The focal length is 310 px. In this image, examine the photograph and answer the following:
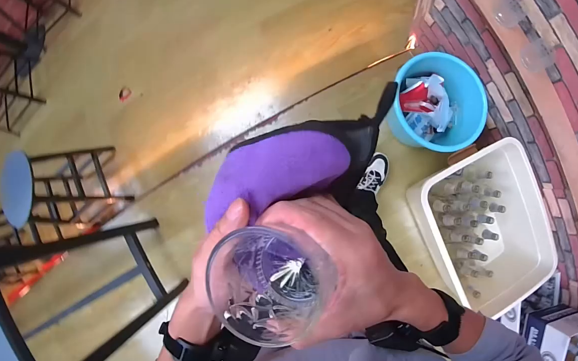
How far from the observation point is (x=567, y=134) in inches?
23.03

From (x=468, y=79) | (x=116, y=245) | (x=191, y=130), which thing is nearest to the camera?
(x=468, y=79)

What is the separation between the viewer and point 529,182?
895 mm

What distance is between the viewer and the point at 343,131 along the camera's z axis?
213 mm

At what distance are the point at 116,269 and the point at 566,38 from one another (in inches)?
67.99

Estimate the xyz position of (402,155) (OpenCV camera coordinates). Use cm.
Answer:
(46.5, -10.5, 120.9)

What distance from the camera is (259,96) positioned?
147.6cm

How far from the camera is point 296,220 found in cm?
20.5

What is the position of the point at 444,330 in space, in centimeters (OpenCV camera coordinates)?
(14.4, 14.8, 24.7)

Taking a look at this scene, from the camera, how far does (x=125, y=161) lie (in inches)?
64.13

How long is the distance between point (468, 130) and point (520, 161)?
238 mm

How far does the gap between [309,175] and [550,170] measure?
41.43 inches

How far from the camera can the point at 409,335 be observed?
27.2 cm

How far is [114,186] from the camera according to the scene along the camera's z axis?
1.611 meters

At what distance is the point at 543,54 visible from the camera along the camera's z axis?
572 millimetres

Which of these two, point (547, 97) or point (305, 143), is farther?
point (547, 97)

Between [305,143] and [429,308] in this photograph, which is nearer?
[305,143]

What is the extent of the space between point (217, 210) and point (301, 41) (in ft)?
4.737

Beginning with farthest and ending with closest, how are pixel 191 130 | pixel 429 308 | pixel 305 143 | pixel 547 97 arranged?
pixel 191 130 → pixel 547 97 → pixel 429 308 → pixel 305 143

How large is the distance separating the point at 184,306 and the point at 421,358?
27.2 cm

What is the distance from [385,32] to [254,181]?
149.3 cm

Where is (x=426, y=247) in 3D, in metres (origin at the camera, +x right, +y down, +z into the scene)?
(0.594, 0.299, 1.242)

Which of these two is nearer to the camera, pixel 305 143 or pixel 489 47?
pixel 305 143
